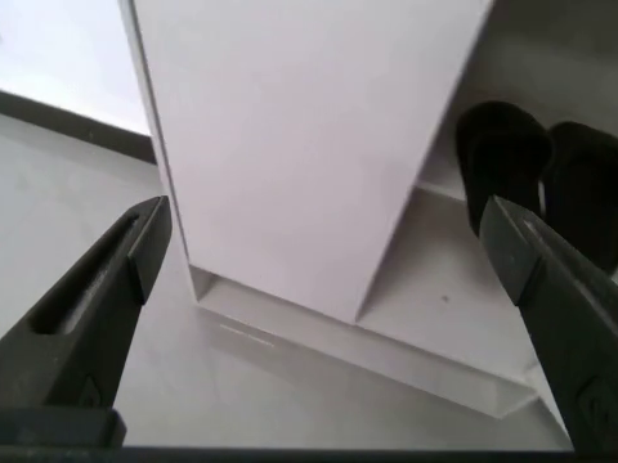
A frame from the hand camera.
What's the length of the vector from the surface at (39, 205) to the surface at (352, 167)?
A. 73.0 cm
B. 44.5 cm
A
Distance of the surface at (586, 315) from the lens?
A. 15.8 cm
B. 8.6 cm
B
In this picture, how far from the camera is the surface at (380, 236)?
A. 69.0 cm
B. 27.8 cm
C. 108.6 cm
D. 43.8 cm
D
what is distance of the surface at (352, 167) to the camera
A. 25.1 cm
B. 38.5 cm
B
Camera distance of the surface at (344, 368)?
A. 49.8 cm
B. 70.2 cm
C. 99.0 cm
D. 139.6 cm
B
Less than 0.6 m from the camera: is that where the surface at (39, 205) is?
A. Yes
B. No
B
